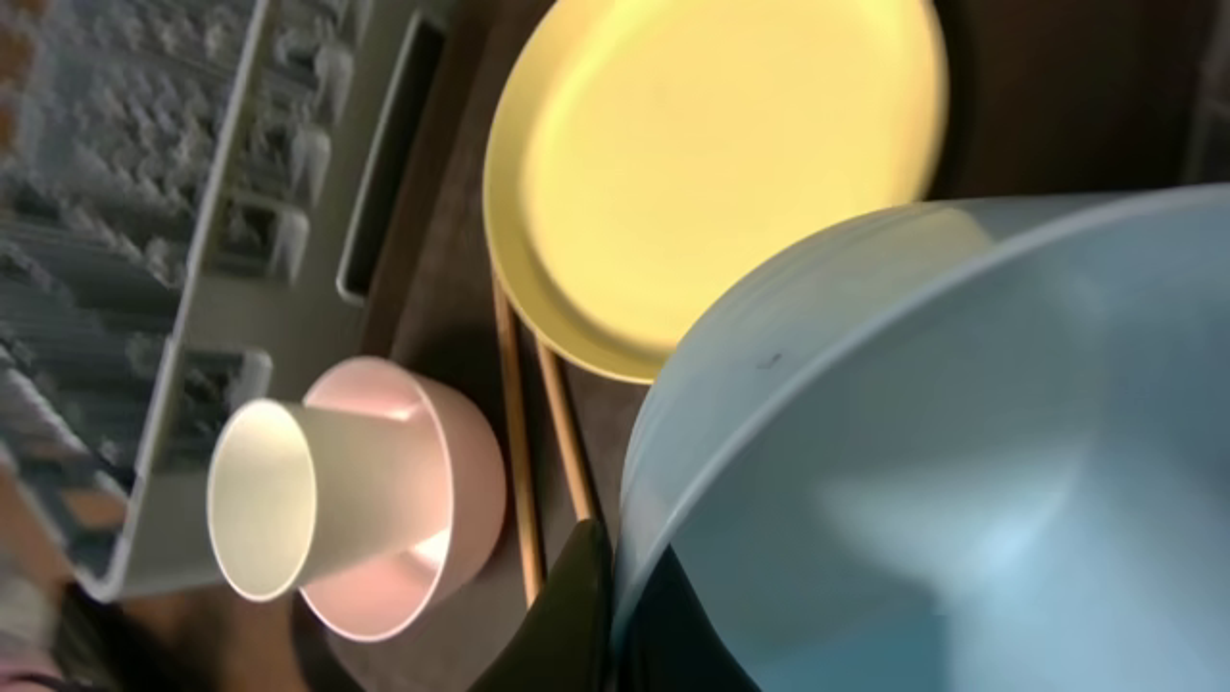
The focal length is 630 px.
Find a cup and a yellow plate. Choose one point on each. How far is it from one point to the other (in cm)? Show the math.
Cup: at (331, 491), depth ≈ 22.8 cm
Yellow plate: at (715, 123), depth ≈ 24.5 cm
Difference across the image ≈ 20.1 cm
Depth difference = 24.5 − 22.8 = 1.7 cm
Distance = √(difference across the image² + depth difference²) = √(20.1² + 1.7²) = 20.2 cm
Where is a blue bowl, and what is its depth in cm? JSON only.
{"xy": [929, 469], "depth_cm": 13.2}
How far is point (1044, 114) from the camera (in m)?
0.190
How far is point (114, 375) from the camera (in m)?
0.483
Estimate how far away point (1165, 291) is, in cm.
10.2
